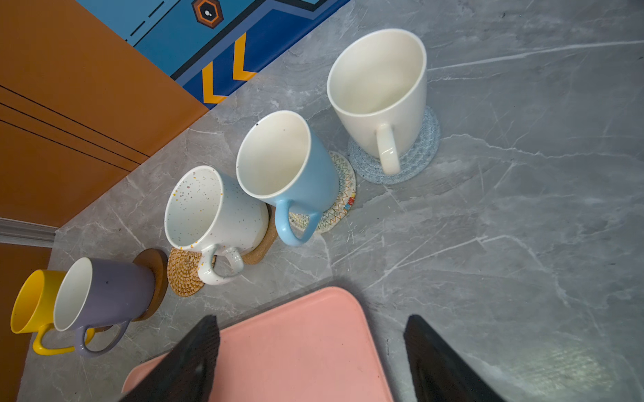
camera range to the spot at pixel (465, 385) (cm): 6.3
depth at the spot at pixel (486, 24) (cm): 27.9
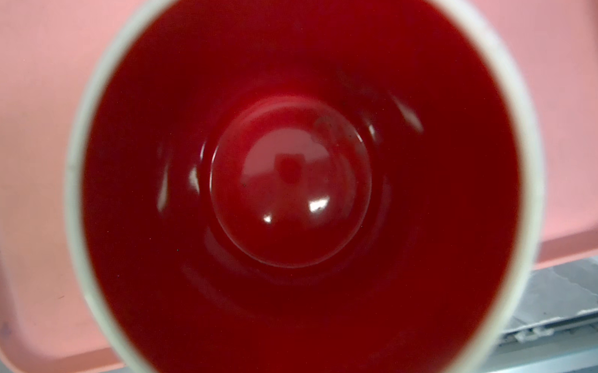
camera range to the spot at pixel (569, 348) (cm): 16.5
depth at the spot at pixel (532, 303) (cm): 15.9
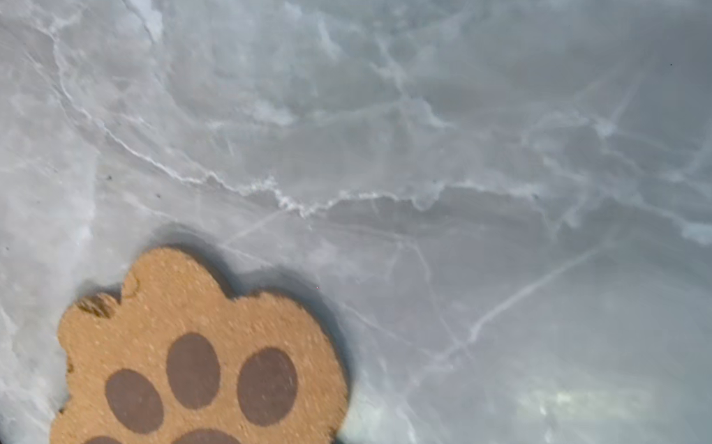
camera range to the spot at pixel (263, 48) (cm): 14.5
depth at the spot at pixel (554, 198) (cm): 13.8
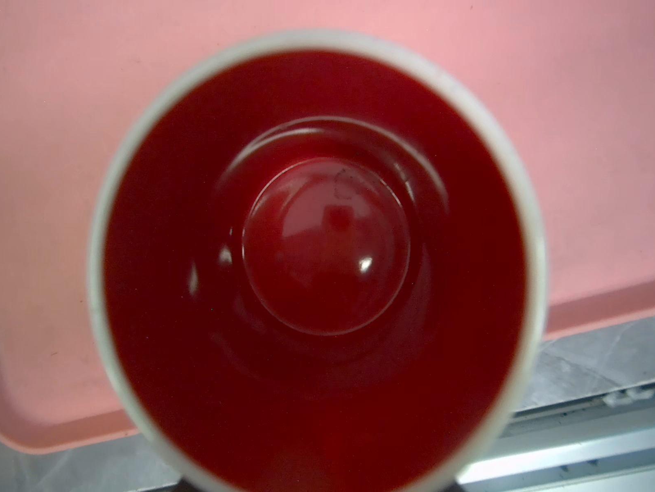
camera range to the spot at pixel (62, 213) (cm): 13.6
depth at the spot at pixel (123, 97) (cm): 12.9
